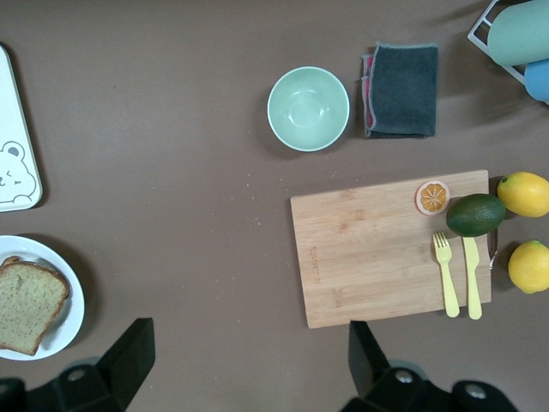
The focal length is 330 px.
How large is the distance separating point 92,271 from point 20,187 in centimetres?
18.1

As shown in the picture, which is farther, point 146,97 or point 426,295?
point 426,295

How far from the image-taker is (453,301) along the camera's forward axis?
0.579 metres

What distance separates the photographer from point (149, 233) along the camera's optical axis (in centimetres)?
56.8

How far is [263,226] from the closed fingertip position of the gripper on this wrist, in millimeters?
405

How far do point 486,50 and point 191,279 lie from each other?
1.996 feet

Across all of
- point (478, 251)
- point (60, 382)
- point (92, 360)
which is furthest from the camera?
point (92, 360)

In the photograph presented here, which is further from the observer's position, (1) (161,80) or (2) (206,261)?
(2) (206,261)

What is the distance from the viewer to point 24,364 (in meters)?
0.614

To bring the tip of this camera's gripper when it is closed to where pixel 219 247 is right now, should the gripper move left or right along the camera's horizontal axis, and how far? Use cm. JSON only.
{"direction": "left", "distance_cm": 8.8}

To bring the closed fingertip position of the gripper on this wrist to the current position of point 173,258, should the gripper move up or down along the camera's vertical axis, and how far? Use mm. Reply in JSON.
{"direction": "down", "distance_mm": 30}

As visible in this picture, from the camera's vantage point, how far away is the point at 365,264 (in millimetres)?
570

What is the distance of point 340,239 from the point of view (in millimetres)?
561

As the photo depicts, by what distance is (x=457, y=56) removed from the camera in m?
0.523

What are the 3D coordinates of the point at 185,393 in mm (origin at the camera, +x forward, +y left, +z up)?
(626, 173, -354)

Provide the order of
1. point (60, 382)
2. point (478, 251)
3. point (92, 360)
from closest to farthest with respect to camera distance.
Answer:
point (60, 382) < point (478, 251) < point (92, 360)

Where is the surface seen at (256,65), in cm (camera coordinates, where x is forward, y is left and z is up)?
(52.2, 3.2, 22.3)

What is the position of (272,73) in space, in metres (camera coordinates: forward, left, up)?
(0.524, 0.007, 0.212)

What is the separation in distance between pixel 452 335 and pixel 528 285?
15.5cm

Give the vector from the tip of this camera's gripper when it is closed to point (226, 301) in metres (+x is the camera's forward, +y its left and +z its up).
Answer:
(0.429, 0.080, -0.109)

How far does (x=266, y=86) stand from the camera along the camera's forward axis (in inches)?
20.76

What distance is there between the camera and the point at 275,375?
0.621 m

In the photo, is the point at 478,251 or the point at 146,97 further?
the point at 478,251

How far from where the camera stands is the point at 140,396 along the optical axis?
2.057ft

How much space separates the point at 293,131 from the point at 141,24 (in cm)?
28.7

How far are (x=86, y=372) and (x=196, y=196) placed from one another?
461 millimetres

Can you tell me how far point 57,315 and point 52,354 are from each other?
79 mm
